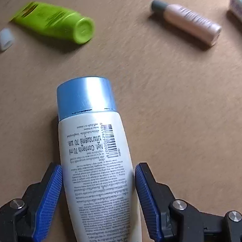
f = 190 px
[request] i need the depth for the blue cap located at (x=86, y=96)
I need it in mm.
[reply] roughly 127 mm
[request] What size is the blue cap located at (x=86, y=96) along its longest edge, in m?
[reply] roughly 0.040 m
